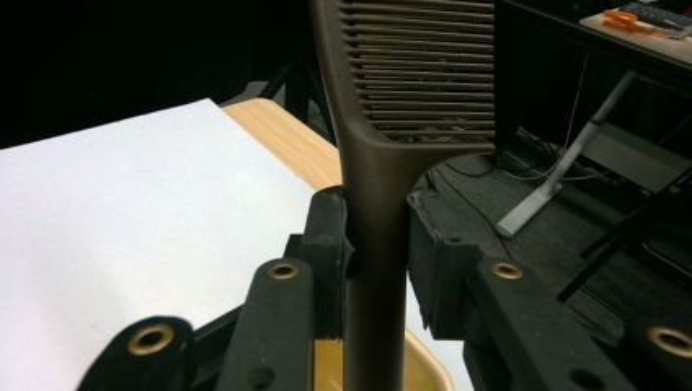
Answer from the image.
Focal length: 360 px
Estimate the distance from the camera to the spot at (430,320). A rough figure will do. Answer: 8 centimetres
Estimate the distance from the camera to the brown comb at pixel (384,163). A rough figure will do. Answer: 9 centimetres
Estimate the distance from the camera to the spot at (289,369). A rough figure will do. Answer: 5 centimetres
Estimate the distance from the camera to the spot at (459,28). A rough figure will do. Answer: 9 centimetres
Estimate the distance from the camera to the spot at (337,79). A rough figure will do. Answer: 9 centimetres
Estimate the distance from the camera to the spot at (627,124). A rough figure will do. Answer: 123 centimetres
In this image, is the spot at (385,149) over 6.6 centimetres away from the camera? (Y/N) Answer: Y
